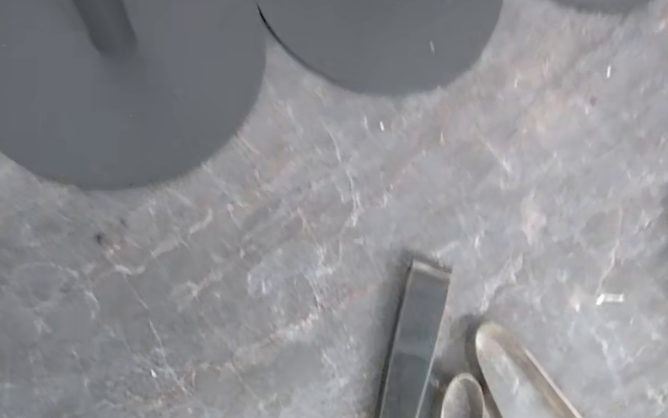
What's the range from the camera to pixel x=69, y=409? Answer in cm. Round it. 24 cm.
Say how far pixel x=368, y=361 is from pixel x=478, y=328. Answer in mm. 53 mm.
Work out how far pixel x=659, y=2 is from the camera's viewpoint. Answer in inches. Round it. 13 in.
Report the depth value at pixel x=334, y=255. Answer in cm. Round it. 27 cm.
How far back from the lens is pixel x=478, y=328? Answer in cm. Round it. 25 cm.
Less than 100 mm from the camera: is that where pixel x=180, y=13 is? No.
